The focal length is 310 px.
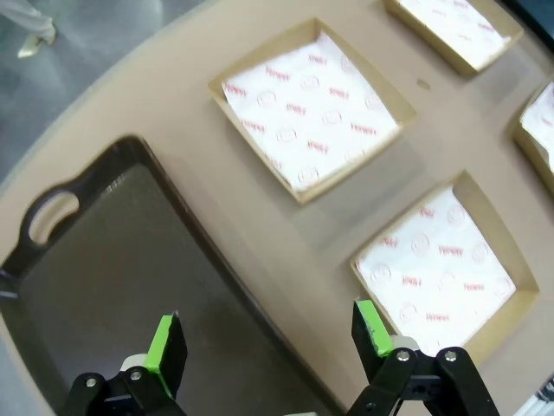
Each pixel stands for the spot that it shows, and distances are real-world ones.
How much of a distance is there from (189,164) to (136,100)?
10.5 centimetres

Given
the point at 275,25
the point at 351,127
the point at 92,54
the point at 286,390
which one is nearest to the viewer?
the point at 286,390

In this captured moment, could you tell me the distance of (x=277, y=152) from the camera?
0.279 metres

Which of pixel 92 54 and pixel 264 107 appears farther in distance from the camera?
pixel 92 54

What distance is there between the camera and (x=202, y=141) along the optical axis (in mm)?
291

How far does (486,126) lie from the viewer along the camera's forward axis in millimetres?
266

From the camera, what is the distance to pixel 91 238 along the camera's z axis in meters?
0.284

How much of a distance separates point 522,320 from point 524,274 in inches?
2.08

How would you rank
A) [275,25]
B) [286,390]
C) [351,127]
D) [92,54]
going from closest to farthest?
[286,390], [351,127], [275,25], [92,54]

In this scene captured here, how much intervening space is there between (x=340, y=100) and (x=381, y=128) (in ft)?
0.152

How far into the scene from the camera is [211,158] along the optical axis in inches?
11.31

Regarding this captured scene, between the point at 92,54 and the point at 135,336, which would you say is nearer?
the point at 135,336

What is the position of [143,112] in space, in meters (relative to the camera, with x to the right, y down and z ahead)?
(-0.136, -0.109, 0.304)

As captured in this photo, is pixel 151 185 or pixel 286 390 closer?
pixel 286 390

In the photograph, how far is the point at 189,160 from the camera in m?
0.289

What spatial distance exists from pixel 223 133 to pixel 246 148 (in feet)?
0.090

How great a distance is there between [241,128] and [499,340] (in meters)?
0.311

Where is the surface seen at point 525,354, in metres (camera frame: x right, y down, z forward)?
(0.266, 0.147, 0.227)

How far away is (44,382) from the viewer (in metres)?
0.262

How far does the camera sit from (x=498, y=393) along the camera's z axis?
0.737 ft

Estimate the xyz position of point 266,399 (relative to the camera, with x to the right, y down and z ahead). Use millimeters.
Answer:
(-5, 164, 246)

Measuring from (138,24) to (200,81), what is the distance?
1.311m

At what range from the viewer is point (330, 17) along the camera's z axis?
30.1 cm
